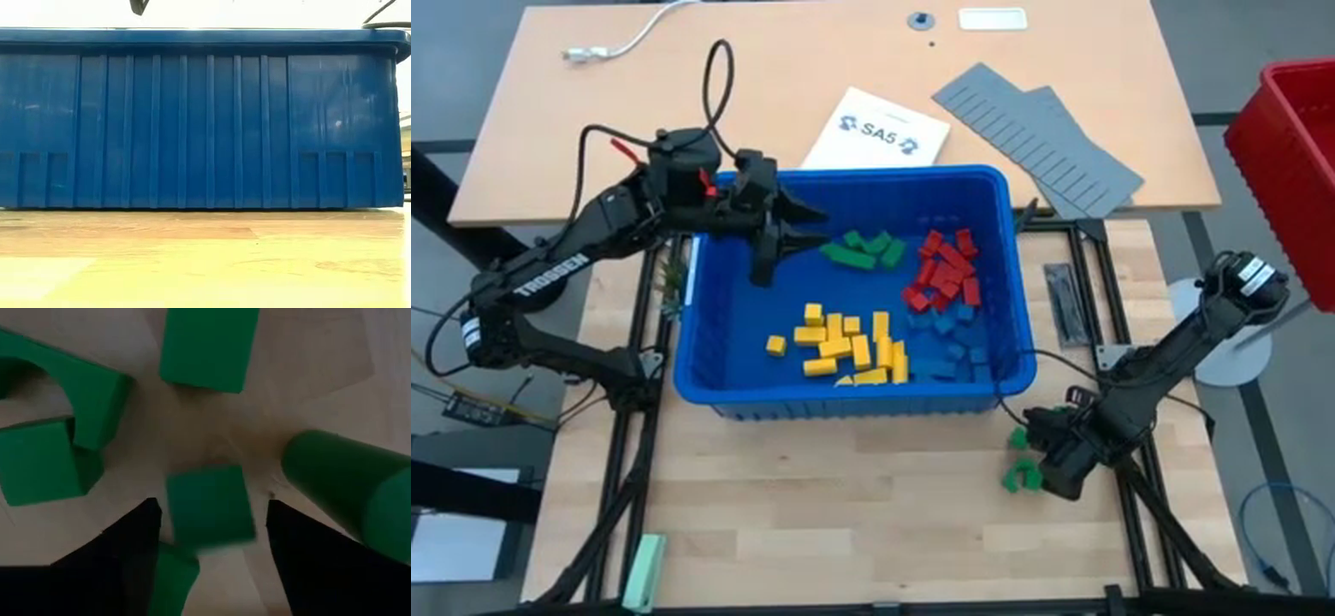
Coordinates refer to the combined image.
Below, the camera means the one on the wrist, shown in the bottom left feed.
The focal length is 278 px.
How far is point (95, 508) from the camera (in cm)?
13.8
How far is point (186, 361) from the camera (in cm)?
9.1
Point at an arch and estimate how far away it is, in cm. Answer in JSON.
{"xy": [71, 378], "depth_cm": 9.4}
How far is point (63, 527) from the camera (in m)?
0.140
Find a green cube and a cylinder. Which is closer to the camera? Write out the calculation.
Green cube: pixel (211, 506), depth ≈ 10.6 cm
Cylinder: pixel (363, 491), depth ≈ 7.8 cm
Compare the depths: 7.8 < 10.6
Answer: cylinder
